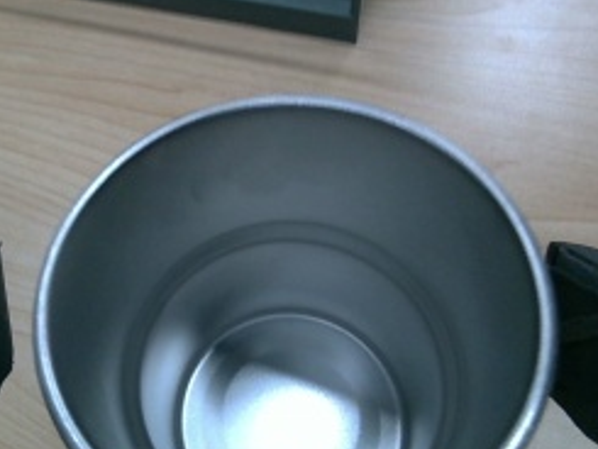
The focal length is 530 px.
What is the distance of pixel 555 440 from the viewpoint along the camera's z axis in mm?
151

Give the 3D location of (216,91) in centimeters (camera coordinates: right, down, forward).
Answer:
(-3.7, -5.9, 23.1)

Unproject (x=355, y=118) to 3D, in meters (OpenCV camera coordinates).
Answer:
(0.009, -0.017, 0.088)

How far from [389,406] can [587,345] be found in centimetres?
4.2

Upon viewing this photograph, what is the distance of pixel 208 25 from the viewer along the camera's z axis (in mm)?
257

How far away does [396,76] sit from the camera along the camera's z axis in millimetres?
233

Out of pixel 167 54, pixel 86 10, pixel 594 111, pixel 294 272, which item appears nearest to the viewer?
pixel 294 272

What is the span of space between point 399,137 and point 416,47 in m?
0.172

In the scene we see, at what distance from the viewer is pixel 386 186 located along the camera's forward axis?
0.093 m

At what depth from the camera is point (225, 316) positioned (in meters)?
0.112

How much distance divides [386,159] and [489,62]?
0.170 m

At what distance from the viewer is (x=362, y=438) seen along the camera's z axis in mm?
106

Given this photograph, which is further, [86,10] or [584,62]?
[86,10]

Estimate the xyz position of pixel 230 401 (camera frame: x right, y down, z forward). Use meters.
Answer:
(-0.014, 0.037, 0.110)

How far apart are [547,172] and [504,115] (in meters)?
0.030

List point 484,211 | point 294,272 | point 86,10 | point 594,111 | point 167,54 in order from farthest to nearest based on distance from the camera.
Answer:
point 86,10 > point 167,54 > point 594,111 > point 294,272 > point 484,211

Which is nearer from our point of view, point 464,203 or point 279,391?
point 464,203

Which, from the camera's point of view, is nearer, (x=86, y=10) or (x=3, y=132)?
(x=3, y=132)

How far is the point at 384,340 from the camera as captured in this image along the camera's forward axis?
0.108 metres

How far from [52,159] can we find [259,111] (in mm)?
155

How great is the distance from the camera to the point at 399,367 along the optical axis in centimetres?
10.6

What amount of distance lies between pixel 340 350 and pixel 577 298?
0.049m

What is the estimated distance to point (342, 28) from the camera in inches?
9.49
